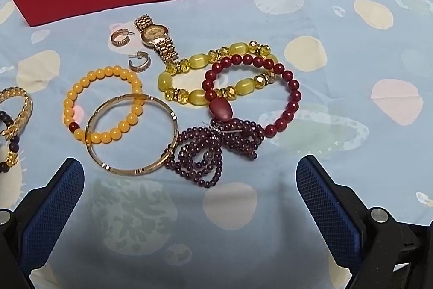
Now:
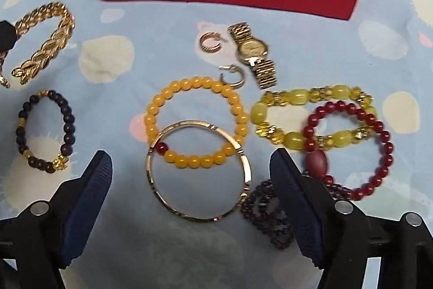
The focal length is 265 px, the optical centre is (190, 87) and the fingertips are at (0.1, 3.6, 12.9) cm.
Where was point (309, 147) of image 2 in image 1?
[210, 97]
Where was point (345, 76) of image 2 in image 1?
[242, 36]
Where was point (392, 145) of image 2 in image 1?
[296, 82]
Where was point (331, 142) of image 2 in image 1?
[233, 91]
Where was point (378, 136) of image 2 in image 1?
[281, 77]
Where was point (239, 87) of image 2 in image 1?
[146, 67]
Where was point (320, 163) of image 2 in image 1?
[224, 110]
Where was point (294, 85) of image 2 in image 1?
[193, 53]
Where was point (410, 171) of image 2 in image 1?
[326, 101]
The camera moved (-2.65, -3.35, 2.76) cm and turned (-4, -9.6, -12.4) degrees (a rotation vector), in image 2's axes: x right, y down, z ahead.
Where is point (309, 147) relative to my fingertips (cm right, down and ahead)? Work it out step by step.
Match in image 1: (210, 97)
Lens distortion: too large to triangulate
Estimated depth ≈ 13.6 cm
Right of the camera ≈ 6.7 cm
Down from the camera ≈ 3.4 cm
Offset = (right, down, depth) - fingertips = (6.7, 3.4, 13.6) - (0.1, 3.6, 12.9) = (6.6, -0.2, 0.7) cm
Would closing now pinch that exact spot? no
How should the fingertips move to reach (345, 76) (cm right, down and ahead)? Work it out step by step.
Match in image 1: (242, 36)
Lens distortion: noticeable, but triangulation still works here
Without the rotation = (242, 36) rotated by (4, 9.6, 12.4) degrees = (304, 32)
Disparity in y = 32 - 76 = -44 px
Pixels from centre = 32 - 87 = -55 px
Depth = (focal length · move down - pixels from centre · move ahead) / disparity = (265 · (-3.35) - (-55) · 2.76) / (-44) = (-887.75 - (-151.8)) / (-44) = -735.95 / (-44) = 16.7 cm
Right of the camera ≈ 11.1 cm
Down from the camera ≈ -0.8 cm
Offset = (right, down, depth) - fingertips = (11.1, -0.8, 16.7) - (0.1, 3.6, 12.9) = (11.0, -4.4, 3.8) cm
Would closing now pinch that exact spot? no
